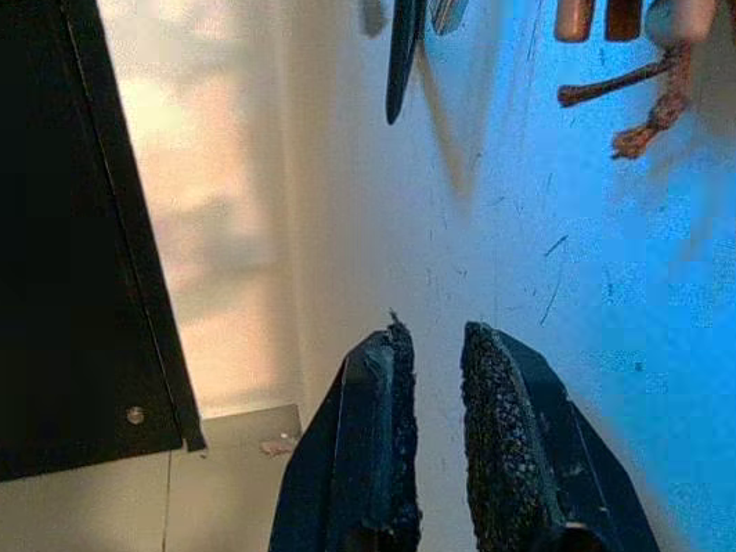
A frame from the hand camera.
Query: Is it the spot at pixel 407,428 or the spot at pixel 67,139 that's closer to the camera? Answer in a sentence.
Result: In the depth comparison of the spot at pixel 407,428 and the spot at pixel 67,139, the closer one is the spot at pixel 407,428.
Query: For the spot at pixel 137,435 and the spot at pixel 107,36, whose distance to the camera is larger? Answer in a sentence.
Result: Depth comparison of the spot at pixel 137,435 and the spot at pixel 107,36: the farther is the spot at pixel 137,435.
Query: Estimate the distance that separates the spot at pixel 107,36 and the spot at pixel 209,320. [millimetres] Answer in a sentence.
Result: The spot at pixel 107,36 and the spot at pixel 209,320 sit about 409 millimetres from each other.
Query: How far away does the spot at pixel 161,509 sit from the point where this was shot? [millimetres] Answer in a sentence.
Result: The spot at pixel 161,509 has a depth from the camera of 910 millimetres.
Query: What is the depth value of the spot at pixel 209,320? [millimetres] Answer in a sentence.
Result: The camera depth at the spot at pixel 209,320 is 862 millimetres.
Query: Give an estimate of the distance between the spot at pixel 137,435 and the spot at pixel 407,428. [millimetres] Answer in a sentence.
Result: The actual distance between the spot at pixel 137,435 and the spot at pixel 407,428 is close to 976 millimetres.
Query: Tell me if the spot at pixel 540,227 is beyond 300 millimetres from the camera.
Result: No
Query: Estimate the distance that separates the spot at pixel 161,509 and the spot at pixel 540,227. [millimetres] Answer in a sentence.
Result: Taking depth into account, the spot at pixel 161,509 and the spot at pixel 540,227 are 943 millimetres apart.
